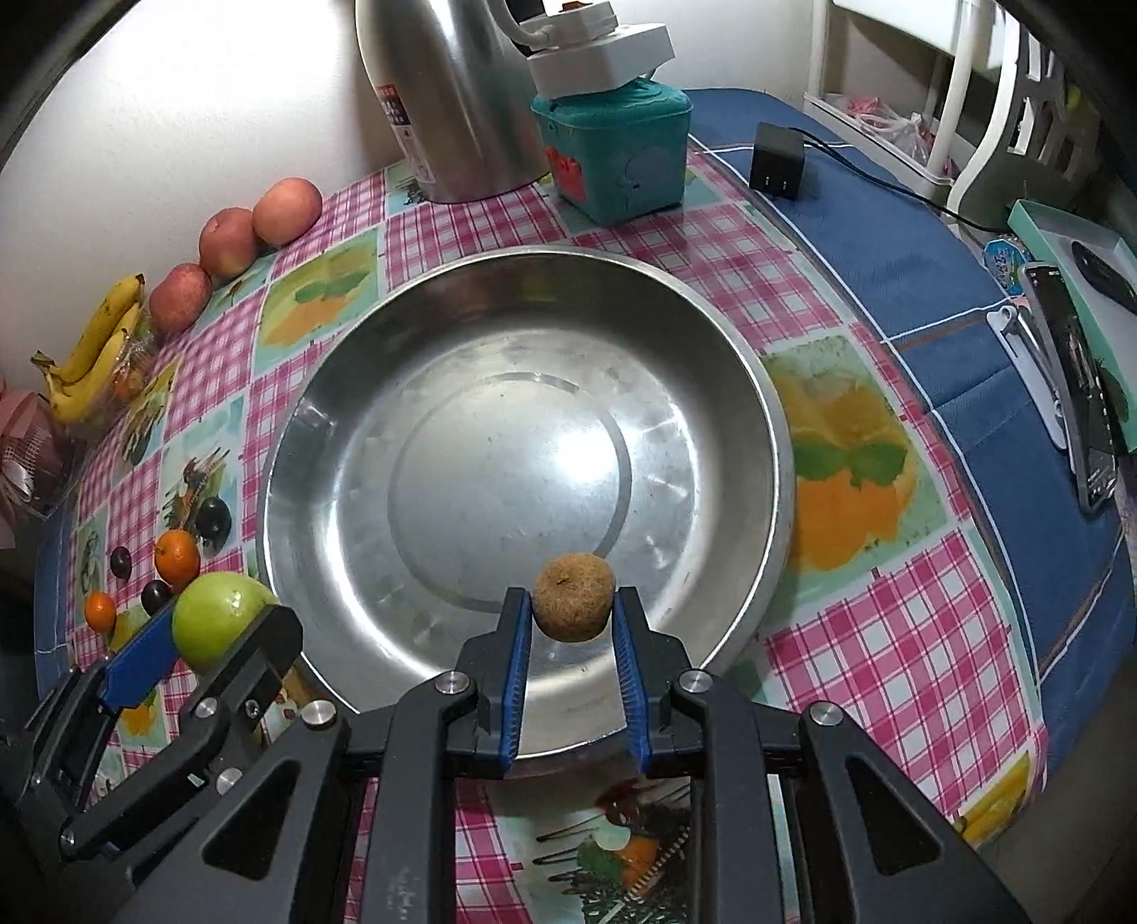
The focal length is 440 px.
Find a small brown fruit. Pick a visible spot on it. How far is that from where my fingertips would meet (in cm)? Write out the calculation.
Where the fingertips would meet: at (570, 608), depth ≈ 12.9 cm
Small brown fruit: at (573, 598), depth ≈ 11.5 cm
Forward = object depth - fingertip depth = 11.5 - 12.9 = -1.4 cm
Right of the fingertips ≈ 0.1 cm
Down from the fingertips ≈ -0.7 cm
Distance = sqrt(forward^2 + right^2 + down^2) = sqrt((-1.4)^2 + 0.1^2 + (-0.7)^2) = 1.6 cm
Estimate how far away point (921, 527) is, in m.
0.15
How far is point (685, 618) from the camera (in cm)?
15.2
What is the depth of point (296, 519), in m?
0.18
